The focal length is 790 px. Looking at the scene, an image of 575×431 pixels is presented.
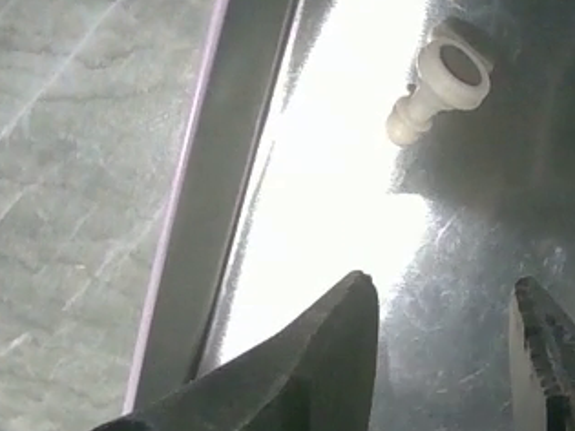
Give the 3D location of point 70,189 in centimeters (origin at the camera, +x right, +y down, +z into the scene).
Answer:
(-5.0, -0.6, 20.3)

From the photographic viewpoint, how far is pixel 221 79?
0.14 metres

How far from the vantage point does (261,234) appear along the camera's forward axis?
0.19 metres

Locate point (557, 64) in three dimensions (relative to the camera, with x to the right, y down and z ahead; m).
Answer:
(0.056, -0.032, 0.156)

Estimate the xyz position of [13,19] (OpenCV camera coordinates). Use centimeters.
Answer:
(-5.8, -4.3, 18.9)

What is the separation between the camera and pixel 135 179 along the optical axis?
0.649 feet

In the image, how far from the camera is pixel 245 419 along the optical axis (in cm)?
8.4

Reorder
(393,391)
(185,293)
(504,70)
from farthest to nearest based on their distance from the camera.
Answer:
(393,391)
(185,293)
(504,70)

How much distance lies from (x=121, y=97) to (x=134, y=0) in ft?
0.07

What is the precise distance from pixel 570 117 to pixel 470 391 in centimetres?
7.6

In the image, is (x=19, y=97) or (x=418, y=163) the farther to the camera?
(x=19, y=97)

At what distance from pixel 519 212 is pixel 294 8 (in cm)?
6.6

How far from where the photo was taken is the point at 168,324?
172 mm

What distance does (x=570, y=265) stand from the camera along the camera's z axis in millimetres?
174

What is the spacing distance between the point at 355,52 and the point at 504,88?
3.3 centimetres

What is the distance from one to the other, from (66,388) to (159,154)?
0.08 m

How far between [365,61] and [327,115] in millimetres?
15

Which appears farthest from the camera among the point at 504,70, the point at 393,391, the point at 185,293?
the point at 393,391

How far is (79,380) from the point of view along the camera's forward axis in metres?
0.23

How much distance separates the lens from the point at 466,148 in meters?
0.17

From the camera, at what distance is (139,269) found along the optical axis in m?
0.21

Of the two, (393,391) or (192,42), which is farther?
(393,391)
